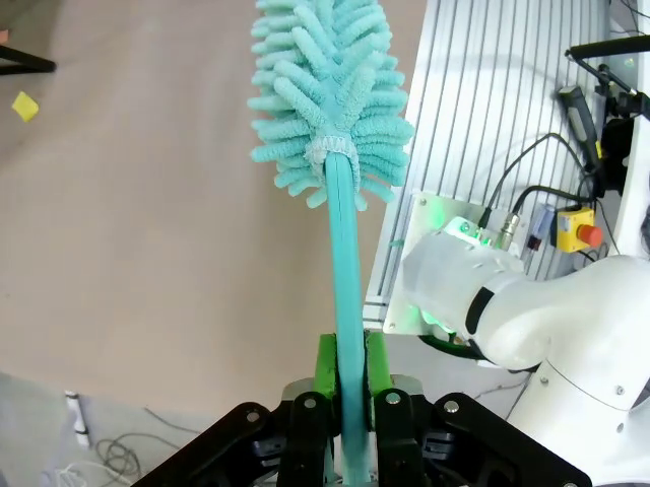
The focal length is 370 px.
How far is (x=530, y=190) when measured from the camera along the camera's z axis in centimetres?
55.6

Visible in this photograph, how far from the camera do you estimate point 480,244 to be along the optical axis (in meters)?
0.49

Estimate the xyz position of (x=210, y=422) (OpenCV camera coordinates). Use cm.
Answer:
(-52.1, 76.8, 145.7)

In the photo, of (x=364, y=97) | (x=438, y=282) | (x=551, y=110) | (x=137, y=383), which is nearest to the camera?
(x=364, y=97)

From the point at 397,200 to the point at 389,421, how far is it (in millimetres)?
474

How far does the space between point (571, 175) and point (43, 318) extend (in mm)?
878

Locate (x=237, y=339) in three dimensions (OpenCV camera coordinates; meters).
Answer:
(-0.105, 0.103, 0.407)

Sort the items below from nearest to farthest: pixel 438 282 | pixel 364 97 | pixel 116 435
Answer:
pixel 364 97 < pixel 438 282 < pixel 116 435

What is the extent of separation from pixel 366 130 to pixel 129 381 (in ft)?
1.40

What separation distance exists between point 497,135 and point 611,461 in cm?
50.0

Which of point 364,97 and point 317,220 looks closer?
point 364,97

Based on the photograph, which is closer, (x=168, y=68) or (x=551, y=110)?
(x=168, y=68)

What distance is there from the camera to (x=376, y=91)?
0.461ft

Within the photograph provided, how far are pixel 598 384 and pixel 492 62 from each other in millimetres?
510

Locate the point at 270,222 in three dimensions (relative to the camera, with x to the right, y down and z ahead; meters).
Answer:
(-0.060, -0.028, 0.379)

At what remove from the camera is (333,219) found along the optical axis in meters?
0.13

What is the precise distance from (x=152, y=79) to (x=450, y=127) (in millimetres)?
423

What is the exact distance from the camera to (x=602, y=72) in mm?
455

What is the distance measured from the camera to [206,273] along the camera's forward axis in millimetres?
380

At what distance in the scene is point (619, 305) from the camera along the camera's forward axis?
0.768ft

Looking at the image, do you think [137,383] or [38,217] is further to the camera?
[137,383]

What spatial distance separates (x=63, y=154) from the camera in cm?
31.2

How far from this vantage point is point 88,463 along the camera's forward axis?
4.632 feet
